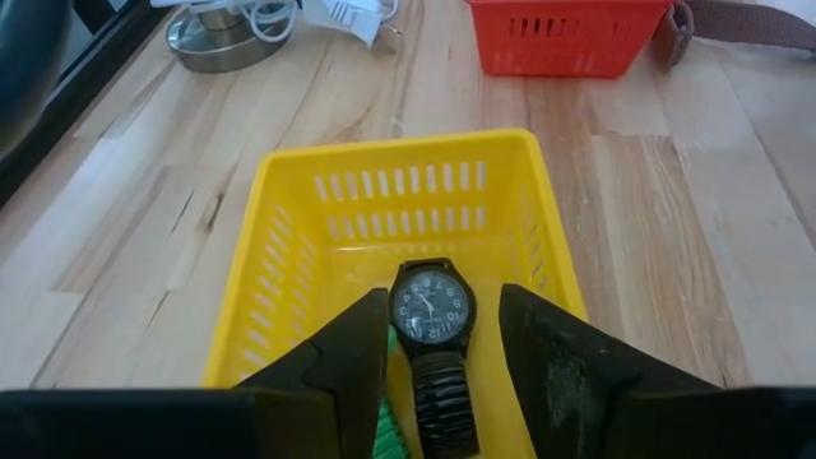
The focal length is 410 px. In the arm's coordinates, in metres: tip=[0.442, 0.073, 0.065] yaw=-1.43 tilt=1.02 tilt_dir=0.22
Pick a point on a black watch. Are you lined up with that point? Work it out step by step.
Black watch: pixel (431, 306)
Going straight down, the gripper lands at: (457, 370)
Error right in the image ≈ -0.009 m
Error up in the image ≈ 0.027 m
Image right, in the arm's axes = (cos(yaw), sin(yaw)) = (cos(-1.43), sin(-1.43)) = (0.140, -0.990)
Image up, in the arm's axes = (-sin(yaw), cos(yaw)) = (0.990, 0.140)
Move = error right · image right + error up · image up = -0.009 · (0.140, -0.990) + 0.027 · (0.990, 0.140) = (0.025, 0.013) m
New position = tip + move = (0.442, 0.073) + (0.025, 0.013) = (0.467, 0.086) m
Distance to move = √(0.025² + 0.013²) = 0.028 m
Lined up (within 0.02 m)? 0.028 ≥ 0.02, so no
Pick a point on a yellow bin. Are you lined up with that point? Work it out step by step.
Yellow bin: pixel (293, 255)
Going straight down, the gripper lands at: (457, 370)
Error right in the image ≈ -0.067 m
Error up in the image ≈ 0.050 m
Image right, in the arm's axes = (cos(yaw), sin(yaw)) = (cos(-1.43), sin(-1.43)) = (0.140, -0.990)
Image up, in the arm's axes = (-sin(yaw), cos(yaw)) = (0.990, 0.140)
Move = error right · image right + error up · image up = -0.067 · (0.140, -0.990) + 0.050 · (0.990, 0.140) = (0.040, 0.073) m
New position = tip + move = (0.442, 0.073) + (0.040, 0.073) = (0.482, 0.146) m
Distance to move = √(0.040² + 0.073²) = 0.083 m
Lined up (within 0.02 m)? 0.083 ≥ 0.02, so no
